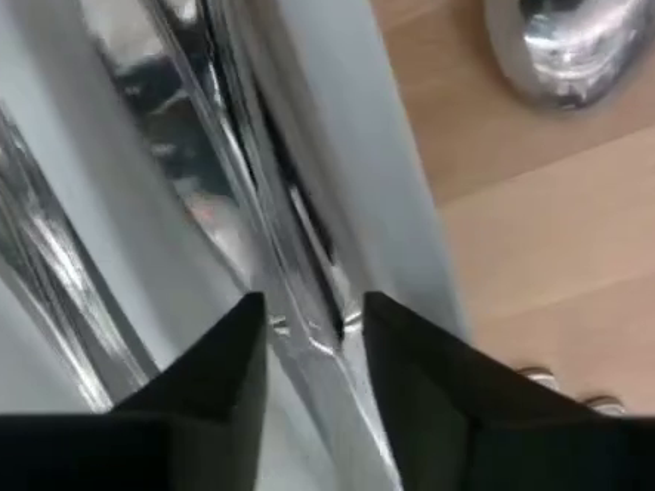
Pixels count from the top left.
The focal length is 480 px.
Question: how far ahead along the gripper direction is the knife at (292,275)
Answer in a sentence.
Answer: Along the gripper's pointing direction, the knife at (292,275) lies ahead of the fingertips by 2.5 cm.

